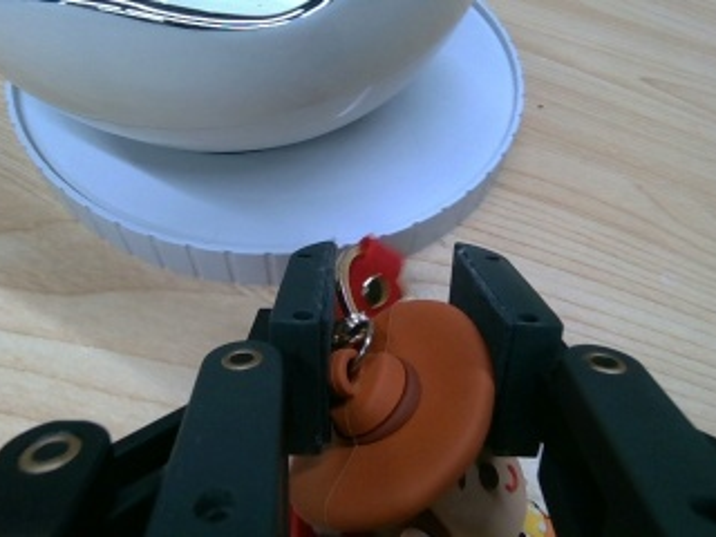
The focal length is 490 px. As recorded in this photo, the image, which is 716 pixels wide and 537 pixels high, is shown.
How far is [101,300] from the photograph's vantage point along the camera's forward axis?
0.13 m

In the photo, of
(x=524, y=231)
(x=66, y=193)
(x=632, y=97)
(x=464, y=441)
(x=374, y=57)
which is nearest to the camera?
(x=464, y=441)

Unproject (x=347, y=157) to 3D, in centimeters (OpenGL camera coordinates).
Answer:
(-0.3, 3.3, -14.3)

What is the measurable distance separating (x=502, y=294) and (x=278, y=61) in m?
0.06

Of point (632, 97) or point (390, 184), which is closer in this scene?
point (390, 184)

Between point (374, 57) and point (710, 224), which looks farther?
point (710, 224)

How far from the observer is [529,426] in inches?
3.06

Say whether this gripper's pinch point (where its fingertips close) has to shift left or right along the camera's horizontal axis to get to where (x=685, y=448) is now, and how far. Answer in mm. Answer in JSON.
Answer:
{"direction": "right", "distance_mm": 28}

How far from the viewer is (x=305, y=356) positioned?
0.242 ft

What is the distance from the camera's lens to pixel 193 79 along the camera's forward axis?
0.282 ft

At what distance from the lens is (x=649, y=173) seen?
6.71 inches

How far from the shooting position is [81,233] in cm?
13.8

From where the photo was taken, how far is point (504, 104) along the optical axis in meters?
0.16

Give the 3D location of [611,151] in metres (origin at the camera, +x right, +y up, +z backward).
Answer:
(0.091, 0.042, -0.175)

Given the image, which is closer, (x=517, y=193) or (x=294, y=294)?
(x=294, y=294)

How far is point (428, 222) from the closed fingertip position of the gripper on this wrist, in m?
0.03

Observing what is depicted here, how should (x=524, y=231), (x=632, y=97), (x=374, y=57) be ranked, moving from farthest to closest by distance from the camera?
(x=632, y=97) > (x=524, y=231) > (x=374, y=57)

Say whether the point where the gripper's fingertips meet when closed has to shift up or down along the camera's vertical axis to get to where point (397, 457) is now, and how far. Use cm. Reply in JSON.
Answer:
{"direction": "down", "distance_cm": 2.0}

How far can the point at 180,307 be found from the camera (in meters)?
0.13

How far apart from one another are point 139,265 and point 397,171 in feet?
0.26

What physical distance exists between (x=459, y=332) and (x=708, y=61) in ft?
0.68

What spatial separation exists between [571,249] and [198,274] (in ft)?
0.37

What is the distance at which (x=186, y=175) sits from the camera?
0.14 meters

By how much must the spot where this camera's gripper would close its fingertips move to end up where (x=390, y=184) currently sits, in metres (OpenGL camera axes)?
(0.001, 0.033, -0.027)

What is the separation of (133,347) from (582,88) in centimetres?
18.6

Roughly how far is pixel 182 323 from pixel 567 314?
0.349ft

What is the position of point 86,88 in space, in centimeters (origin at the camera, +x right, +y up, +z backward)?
(-5.1, 3.4, -9.0)
